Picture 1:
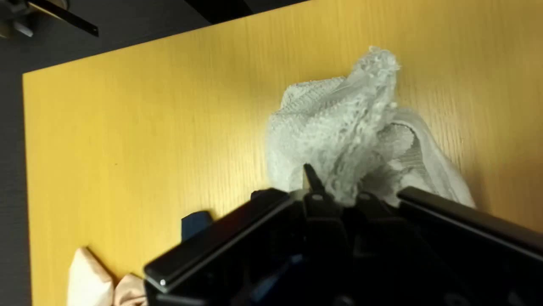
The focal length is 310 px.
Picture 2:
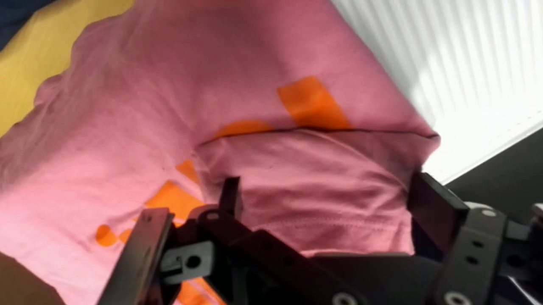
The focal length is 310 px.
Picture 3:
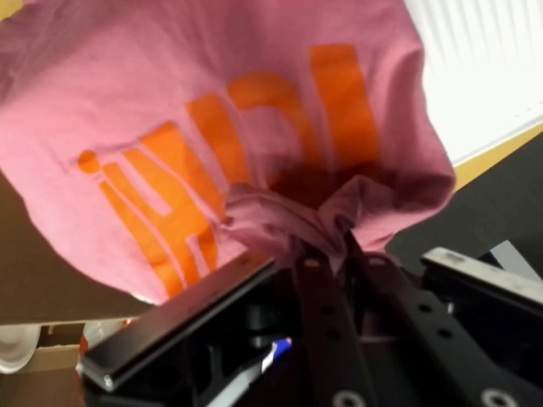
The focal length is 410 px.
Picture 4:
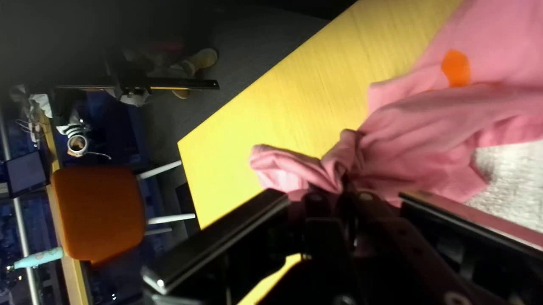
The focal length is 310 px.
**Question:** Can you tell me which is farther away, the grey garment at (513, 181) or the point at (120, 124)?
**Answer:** the point at (120, 124)

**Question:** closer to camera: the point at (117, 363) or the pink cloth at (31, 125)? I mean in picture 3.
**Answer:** the point at (117, 363)

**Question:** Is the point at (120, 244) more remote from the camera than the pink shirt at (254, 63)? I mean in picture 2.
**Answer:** yep

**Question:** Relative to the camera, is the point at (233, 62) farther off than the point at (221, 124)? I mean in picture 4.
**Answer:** yep

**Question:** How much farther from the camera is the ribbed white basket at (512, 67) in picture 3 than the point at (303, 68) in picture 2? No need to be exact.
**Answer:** 3 inches

